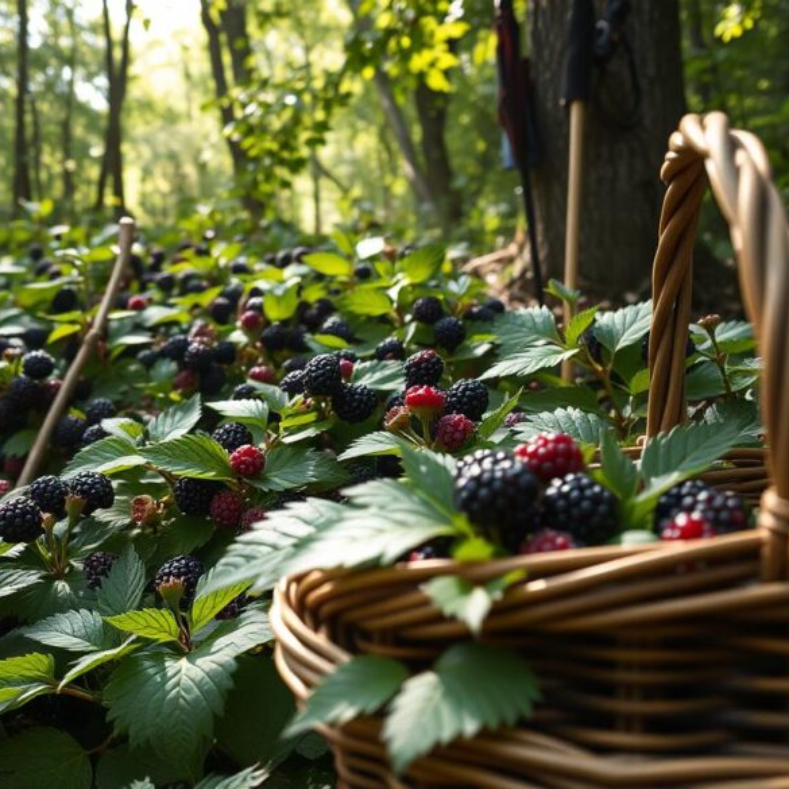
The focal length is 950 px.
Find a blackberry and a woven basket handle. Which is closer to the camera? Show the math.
Blackberry: at (498, 494), depth: about 32.5 cm
Woven basket handle: at (780, 340), depth: about 28.7 cm
Depths: 28.7 < 32.5
Closer: woven basket handle
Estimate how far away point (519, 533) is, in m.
0.338
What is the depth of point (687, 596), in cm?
28.5
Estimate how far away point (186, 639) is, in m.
0.456
